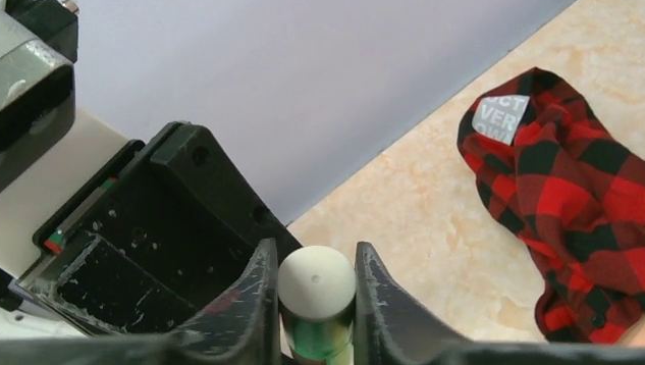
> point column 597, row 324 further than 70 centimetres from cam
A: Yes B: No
B
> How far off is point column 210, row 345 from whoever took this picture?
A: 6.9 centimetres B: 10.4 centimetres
A
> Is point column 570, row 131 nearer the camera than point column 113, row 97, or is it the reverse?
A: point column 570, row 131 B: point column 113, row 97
A
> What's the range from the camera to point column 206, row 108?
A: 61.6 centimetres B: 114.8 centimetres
A
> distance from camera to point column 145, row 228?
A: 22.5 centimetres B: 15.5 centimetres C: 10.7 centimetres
B
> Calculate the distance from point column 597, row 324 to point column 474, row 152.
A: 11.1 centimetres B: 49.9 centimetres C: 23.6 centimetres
C
